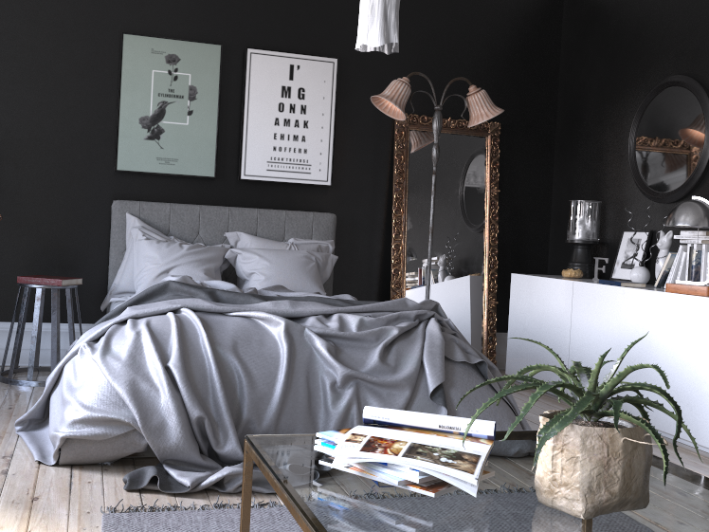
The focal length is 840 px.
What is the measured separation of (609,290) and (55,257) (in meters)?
4.07

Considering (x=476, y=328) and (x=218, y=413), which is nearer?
(x=218, y=413)

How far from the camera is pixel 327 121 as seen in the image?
22.8 feet

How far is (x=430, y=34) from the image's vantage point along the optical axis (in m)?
7.24

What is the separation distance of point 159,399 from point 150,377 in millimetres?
126

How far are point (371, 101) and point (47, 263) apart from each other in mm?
2932

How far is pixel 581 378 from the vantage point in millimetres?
1889

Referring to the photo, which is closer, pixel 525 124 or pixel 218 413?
pixel 218 413

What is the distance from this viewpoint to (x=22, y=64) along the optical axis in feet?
20.5

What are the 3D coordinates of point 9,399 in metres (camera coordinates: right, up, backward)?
(-2.12, -0.82, -5.14)

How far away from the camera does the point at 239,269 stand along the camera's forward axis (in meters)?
6.29

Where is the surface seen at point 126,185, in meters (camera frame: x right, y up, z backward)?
(-1.79, 0.63, -6.53)

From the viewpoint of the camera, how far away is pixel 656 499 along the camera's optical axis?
1933 millimetres

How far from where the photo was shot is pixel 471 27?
7355mm

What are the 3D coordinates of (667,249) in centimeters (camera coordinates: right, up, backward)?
(210, 11, -570)

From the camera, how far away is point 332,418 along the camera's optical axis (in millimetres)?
4096

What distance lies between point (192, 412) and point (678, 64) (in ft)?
14.5

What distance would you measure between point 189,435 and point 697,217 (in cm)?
318

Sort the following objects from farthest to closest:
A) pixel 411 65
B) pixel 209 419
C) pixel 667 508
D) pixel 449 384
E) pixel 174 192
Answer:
pixel 411 65 > pixel 174 192 > pixel 449 384 > pixel 209 419 > pixel 667 508

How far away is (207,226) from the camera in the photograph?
657 centimetres

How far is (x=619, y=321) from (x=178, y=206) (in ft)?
11.0

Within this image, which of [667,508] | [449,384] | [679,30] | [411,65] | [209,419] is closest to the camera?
[667,508]

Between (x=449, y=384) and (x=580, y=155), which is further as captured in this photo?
(x=580, y=155)
